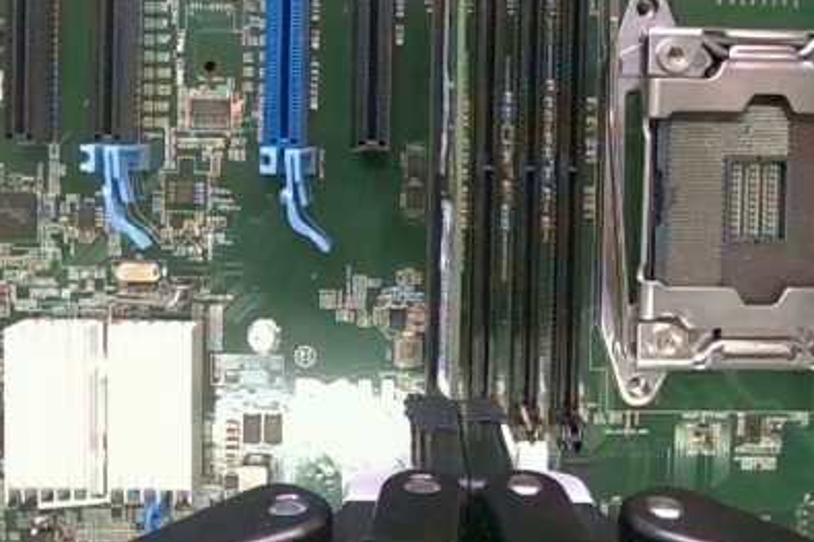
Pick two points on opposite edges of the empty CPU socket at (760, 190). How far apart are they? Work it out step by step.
Physical size ~ 8.3 cm
Edges: (760, 31), (760, 367)
Apparent size = 367 - 31 = 336 px
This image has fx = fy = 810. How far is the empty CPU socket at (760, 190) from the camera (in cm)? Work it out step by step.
Distance from the camera = focal length * physical size / apparent size = 810 * 8.3 / 336 = 20.0 cm
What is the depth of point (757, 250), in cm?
20.1
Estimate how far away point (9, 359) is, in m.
0.188
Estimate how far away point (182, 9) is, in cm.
19.8
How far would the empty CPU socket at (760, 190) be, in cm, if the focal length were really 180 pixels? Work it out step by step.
Distance from the camera = focal length * physical size / apparent size = 180 * 8.3 / 336 = 4.4 cm
